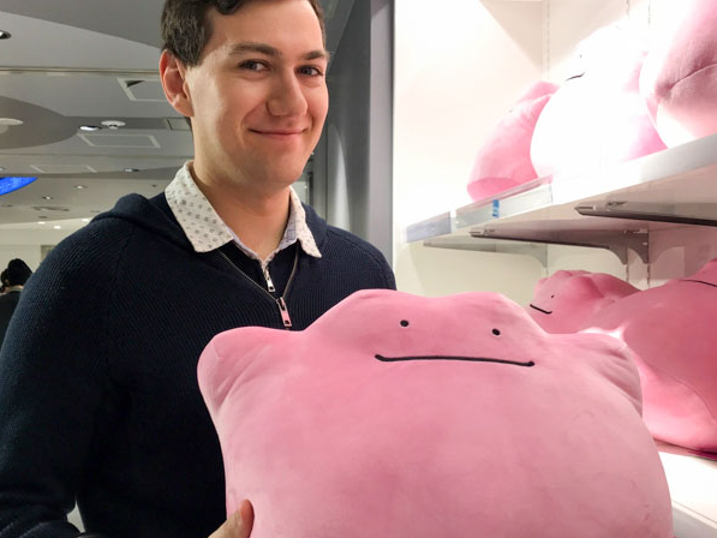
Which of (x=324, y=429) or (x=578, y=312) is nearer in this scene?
(x=324, y=429)

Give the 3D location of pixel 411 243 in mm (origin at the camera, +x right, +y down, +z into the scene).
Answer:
(157, -76, 2129)

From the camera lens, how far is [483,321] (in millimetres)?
587

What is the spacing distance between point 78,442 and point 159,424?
0.09 m

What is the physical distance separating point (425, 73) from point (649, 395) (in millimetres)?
1383

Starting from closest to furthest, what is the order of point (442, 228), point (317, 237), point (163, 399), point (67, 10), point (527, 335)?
point (527, 335) → point (163, 399) → point (317, 237) → point (442, 228) → point (67, 10)

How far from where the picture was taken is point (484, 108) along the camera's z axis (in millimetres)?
2167

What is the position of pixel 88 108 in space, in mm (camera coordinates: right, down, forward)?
(-1869, -1107, 4837)

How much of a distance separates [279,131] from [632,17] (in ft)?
3.72

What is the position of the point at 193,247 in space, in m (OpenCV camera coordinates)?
(-0.21, -0.03, 0.88)

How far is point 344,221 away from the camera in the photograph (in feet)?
10.5

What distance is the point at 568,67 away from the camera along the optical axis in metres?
1.99

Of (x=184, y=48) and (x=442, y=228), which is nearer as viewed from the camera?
(x=184, y=48)

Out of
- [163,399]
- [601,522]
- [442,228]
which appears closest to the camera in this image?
[601,522]

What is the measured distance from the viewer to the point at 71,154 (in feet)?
21.2

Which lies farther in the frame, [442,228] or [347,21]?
[347,21]

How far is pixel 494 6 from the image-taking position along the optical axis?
2139 millimetres

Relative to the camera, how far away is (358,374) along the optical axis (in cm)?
55

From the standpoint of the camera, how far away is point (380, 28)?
243 cm

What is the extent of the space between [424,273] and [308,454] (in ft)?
5.53

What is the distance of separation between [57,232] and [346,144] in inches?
685

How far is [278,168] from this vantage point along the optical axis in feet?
2.90

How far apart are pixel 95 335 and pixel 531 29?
1.77 m
